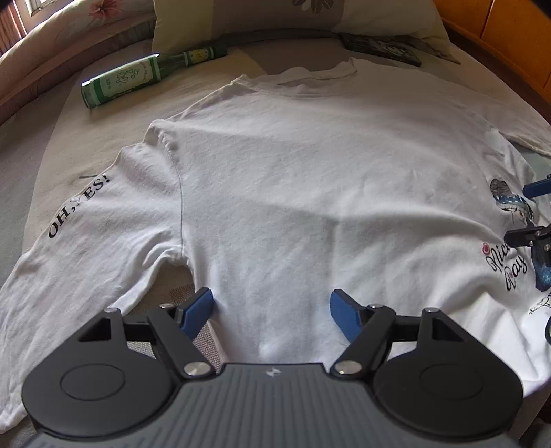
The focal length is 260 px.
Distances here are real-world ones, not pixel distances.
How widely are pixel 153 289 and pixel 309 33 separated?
49.1 cm

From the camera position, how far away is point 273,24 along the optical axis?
34.6 centimetres

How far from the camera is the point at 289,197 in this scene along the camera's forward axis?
199 millimetres

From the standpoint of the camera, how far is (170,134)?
0.784 ft

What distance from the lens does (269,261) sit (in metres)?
0.177

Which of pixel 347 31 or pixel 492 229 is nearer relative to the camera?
pixel 492 229

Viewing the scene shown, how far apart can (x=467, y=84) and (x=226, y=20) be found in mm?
479

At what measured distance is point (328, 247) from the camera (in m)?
0.179

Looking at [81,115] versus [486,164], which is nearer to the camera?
[486,164]

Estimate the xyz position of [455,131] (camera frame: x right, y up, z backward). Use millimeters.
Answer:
(234, 129, -247)

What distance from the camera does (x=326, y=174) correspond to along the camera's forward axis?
211 mm

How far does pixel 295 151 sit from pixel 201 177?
87 millimetres

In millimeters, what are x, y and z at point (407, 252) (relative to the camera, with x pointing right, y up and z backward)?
(102, -15, -174)

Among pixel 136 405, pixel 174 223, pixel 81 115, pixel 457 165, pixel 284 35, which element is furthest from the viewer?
pixel 284 35

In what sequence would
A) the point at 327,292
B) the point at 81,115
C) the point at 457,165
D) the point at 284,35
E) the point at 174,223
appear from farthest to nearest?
the point at 284,35 > the point at 81,115 > the point at 457,165 > the point at 174,223 > the point at 327,292

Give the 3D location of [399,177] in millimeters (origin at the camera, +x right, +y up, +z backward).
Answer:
(115, 50, -208)

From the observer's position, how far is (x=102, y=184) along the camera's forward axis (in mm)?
216

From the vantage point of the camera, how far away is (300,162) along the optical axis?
21.9 cm

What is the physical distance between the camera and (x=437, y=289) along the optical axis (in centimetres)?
15.9

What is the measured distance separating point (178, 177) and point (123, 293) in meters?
0.111

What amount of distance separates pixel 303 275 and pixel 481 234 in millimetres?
170

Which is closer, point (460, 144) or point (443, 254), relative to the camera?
point (443, 254)

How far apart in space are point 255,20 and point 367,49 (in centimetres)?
20.5
